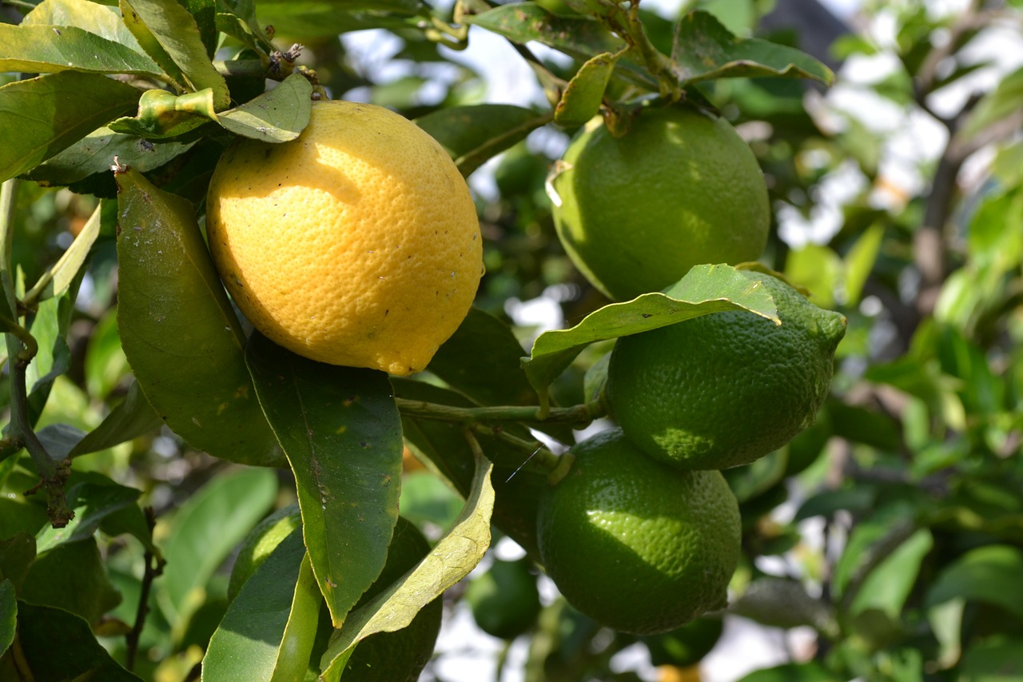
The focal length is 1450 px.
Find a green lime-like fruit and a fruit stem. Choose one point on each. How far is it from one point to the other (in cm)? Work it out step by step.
Green lime-like fruit: pixel (726, 381), depth ≈ 40.1 cm
Fruit stem: pixel (501, 412), depth ≈ 43.6 cm
Offset across the image ≈ 6.3 cm
Depth offset = 43.6 - 40.1 = 3.5 cm
Total distance = √(offset across the image² + depth offset²) = √(6.3² + 3.5²) = 7.2 cm
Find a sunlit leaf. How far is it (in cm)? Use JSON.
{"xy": [647, 317], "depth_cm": 37.8}
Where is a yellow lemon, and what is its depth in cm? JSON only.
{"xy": [348, 239], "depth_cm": 36.4}
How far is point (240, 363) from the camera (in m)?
0.389
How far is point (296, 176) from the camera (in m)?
0.364
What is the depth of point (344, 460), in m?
0.376
